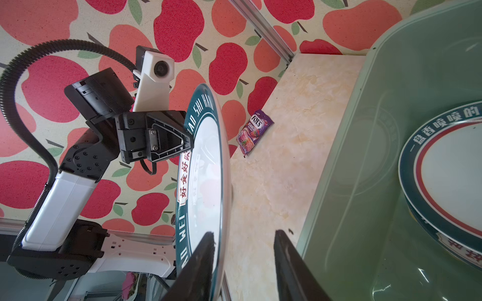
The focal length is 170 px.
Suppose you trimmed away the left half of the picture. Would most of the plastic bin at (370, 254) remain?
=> yes
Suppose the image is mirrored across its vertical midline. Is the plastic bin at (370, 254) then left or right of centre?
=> left
